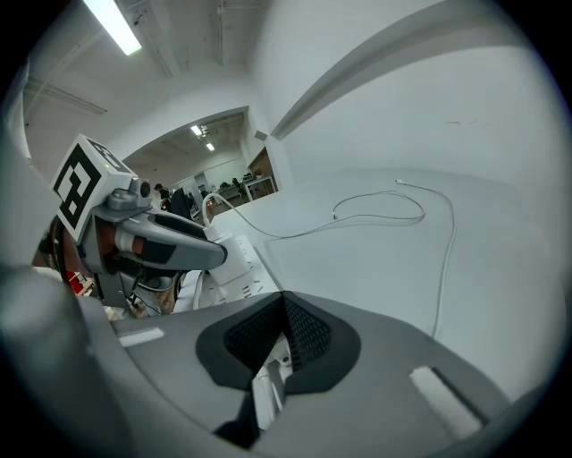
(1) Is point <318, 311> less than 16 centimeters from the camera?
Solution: yes
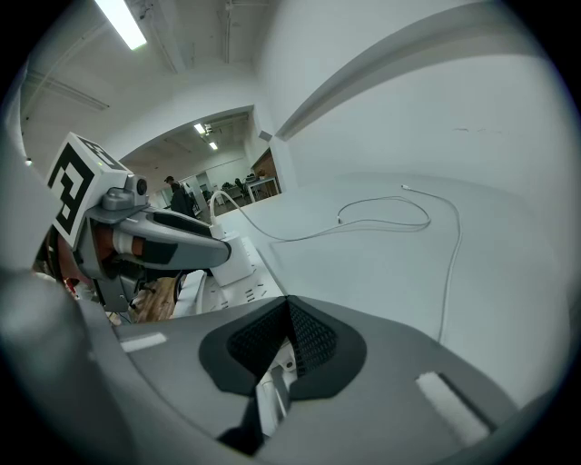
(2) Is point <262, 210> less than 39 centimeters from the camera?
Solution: no
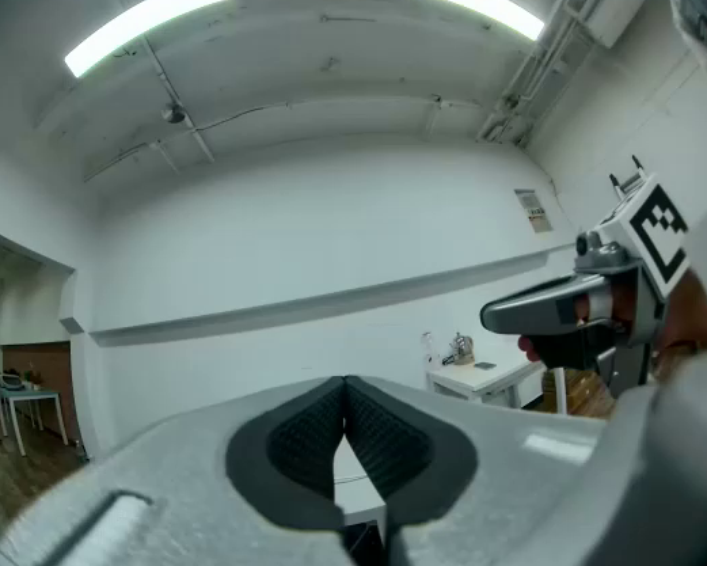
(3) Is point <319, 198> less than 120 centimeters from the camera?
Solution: no
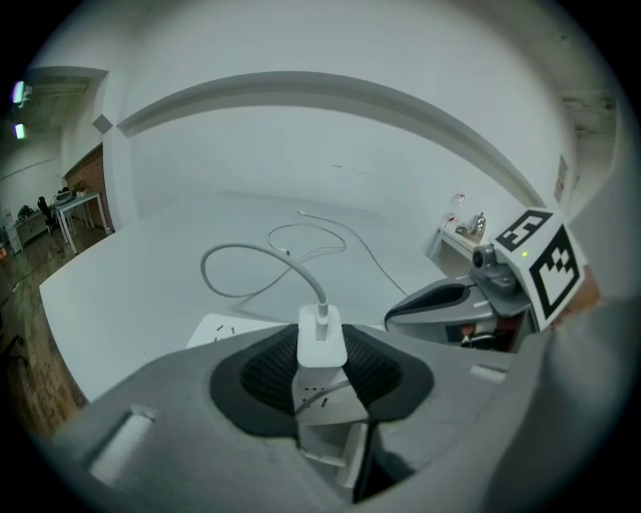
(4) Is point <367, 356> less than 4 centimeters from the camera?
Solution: no
